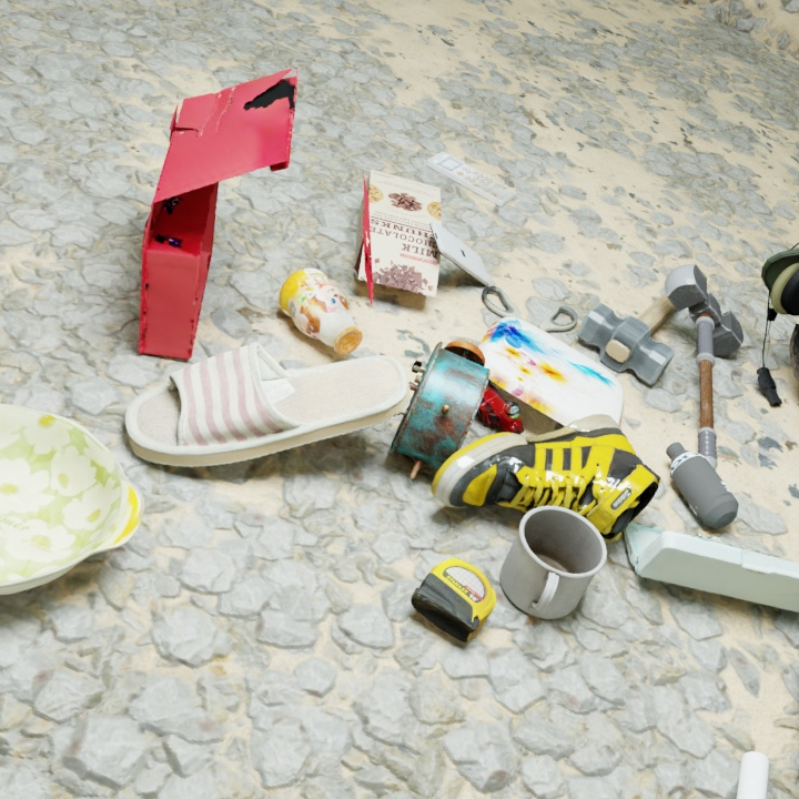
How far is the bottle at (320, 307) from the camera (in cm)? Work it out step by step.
Opposite edges: (289, 275), (354, 350)
Physical size parallel to the image plane ≈ 10.9 cm
Apparent size = √((354 - 289)² + (350 - 275)²) = 99 px
Focal length ≈ 1020 px
Depth = focal length × physical size / apparent size = 1020 × 10.9 / 99 = 112.3 cm
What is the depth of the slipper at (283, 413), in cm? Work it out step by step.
Opposite edges: (127, 440), (401, 367)
Physical size parallel to the image plane ≈ 26.4 cm
Apparent size = √((401 - 127)² + (440 - 367)²) = 284 px
Depth = focal length × physical size / apparent size = 1020 × 26.4 / 284 = 94.8 cm
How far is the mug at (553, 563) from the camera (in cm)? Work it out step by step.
Opposite edges: (580, 515), (518, 610)
Physical size parallel to the image plane ≈ 10.3 cm
Apparent size = √((580 - 518)² + (610 - 515)²) = 113 px
Depth = focal length × physical size / apparent size = 1020 × 10.3 / 113 = 93.0 cm
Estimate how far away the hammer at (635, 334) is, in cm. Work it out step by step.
Opposite edges: (684, 265), (616, 371)
Physical size parallel to the image plane ≈ 17.2 cm
Apparent size = √((684 - 616)² + (371 - 265)²) = 126 px
Depth = focal length × physical size / apparent size = 1020 × 17.2 / 126 = 139.2 cm
